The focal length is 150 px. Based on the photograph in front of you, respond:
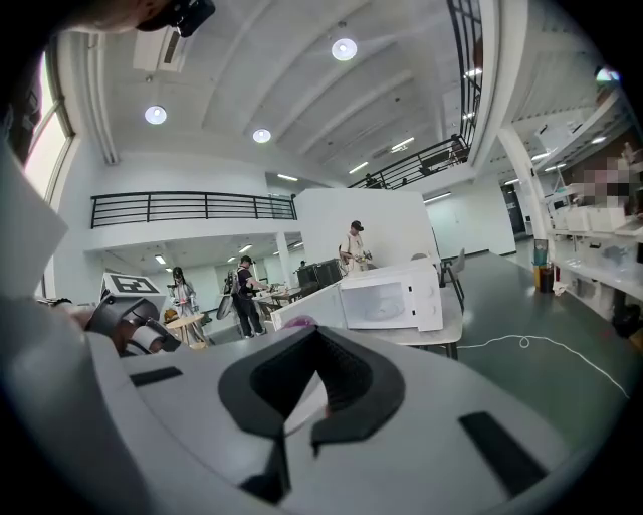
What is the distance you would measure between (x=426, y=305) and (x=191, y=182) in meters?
5.222

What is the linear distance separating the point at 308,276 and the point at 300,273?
1.189 ft

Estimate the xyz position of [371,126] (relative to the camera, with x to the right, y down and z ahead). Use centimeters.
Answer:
(191.7, -485.5, 455.4)

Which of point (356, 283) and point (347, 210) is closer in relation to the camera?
point (356, 283)

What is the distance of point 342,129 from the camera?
468.4cm

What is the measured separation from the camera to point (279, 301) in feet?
9.368

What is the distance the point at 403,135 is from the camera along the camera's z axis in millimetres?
4621

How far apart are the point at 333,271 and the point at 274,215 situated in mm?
2703

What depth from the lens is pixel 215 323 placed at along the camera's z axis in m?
4.878

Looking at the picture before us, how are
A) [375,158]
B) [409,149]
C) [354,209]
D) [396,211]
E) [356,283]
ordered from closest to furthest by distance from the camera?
[356,283], [396,211], [354,209], [409,149], [375,158]

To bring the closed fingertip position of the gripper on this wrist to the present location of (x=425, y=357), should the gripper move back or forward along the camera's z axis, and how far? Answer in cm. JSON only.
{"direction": "back", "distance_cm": 4.8}

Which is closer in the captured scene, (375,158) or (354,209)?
(354,209)

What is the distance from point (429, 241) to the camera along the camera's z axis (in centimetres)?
274.8

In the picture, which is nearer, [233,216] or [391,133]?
[233,216]

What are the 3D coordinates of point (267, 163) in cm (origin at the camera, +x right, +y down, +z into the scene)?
(-191.6, -334.6, 489.9)

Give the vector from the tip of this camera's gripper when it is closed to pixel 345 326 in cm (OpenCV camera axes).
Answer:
(12.7, 29.1, 58.3)

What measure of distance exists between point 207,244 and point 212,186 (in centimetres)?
167.4

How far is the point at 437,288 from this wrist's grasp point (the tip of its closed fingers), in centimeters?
55.9

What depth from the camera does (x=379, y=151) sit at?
5542 millimetres

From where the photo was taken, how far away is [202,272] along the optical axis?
202.39 inches

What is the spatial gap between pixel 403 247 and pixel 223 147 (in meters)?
6.002

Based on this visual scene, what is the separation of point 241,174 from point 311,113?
3.121m

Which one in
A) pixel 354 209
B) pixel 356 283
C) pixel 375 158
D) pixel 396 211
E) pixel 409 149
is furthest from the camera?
pixel 375 158

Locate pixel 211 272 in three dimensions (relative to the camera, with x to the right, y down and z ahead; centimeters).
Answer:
(-441.0, 68.7, 538.4)

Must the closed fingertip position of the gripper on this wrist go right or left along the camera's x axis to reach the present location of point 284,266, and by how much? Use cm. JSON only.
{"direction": "left", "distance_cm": 115.6}

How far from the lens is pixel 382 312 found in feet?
2.247

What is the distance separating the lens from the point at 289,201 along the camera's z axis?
5418mm
